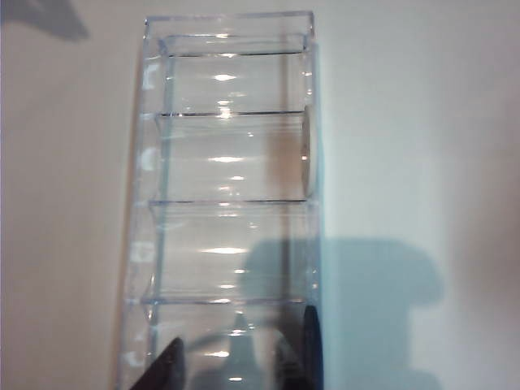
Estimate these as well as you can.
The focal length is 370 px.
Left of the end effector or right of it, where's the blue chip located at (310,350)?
right
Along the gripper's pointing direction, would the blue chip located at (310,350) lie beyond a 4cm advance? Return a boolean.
false
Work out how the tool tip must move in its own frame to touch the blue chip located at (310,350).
2.5cm to the right, 4.0cm down, 2.5cm forward
